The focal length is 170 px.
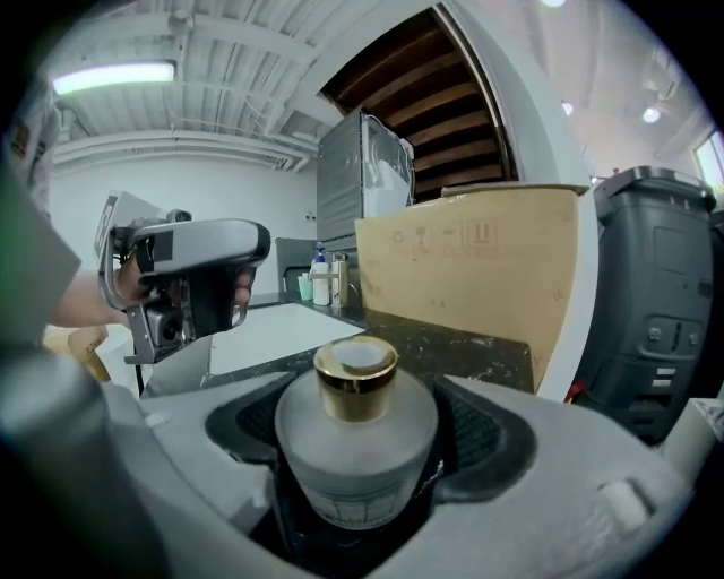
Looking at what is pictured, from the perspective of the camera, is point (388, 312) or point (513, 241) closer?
point (513, 241)

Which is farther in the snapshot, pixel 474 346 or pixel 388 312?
pixel 388 312

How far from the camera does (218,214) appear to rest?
1.82m

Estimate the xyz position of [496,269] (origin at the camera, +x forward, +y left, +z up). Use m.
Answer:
(0.258, -0.233, 0.030)

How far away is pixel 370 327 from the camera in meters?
0.38

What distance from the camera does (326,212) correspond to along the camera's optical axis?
1.13 m

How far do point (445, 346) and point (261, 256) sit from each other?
0.30m

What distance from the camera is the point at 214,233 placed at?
0.08 meters

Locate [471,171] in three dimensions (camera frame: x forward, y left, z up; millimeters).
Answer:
(1646, -1304, 1408)

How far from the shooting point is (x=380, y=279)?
47.7 cm

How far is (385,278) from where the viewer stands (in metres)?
0.46

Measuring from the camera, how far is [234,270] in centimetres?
10.6

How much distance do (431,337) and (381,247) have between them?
10.19 inches

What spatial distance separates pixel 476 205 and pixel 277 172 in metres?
3.08

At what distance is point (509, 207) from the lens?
21.5 cm

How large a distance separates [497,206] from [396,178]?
0.96m

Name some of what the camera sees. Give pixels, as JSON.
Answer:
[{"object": "squat frosted-glass bottle", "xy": [356, 434]}]

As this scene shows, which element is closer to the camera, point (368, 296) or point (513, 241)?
point (513, 241)
